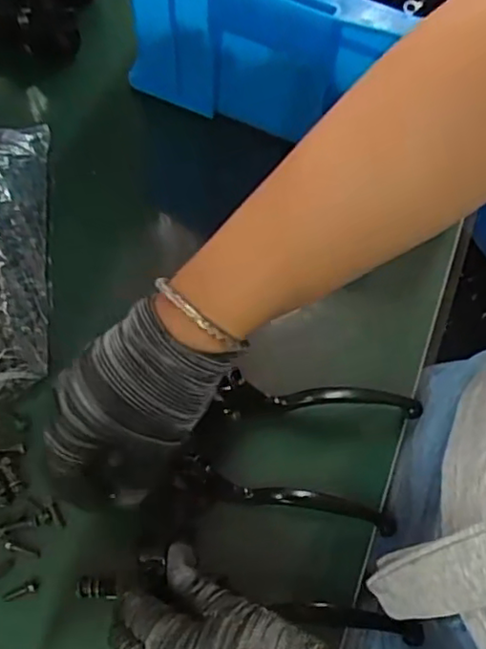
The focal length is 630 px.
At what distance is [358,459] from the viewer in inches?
20.66

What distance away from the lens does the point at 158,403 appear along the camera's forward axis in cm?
33.9

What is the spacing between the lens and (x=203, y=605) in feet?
1.204

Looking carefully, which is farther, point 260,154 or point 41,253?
point 260,154

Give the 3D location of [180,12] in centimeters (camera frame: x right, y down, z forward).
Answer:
(-5.4, -25.2, 57.4)

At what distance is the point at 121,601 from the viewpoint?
1.194 ft

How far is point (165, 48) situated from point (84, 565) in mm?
461

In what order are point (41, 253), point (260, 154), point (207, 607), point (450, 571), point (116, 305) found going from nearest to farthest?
point (450, 571), point (207, 607), point (41, 253), point (260, 154), point (116, 305)

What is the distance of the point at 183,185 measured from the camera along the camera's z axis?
71.4cm

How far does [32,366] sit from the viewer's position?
0.498m

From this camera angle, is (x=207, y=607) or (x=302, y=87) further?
(x=302, y=87)

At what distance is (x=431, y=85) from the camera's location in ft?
1.074

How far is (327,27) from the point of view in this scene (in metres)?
0.518

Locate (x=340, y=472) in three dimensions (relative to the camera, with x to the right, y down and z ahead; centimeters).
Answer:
(8.2, 12.7, 52.3)

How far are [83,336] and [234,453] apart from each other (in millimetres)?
327

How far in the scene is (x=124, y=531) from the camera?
45.9 cm

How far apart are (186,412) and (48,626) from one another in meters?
0.229

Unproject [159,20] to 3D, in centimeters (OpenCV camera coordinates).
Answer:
(-7.4, -25.6, 59.4)

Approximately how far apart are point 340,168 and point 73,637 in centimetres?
37.2

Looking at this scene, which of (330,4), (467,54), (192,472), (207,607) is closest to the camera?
(467,54)

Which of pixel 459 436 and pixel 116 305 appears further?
pixel 116 305

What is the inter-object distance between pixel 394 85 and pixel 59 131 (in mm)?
427

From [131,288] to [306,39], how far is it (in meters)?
0.342
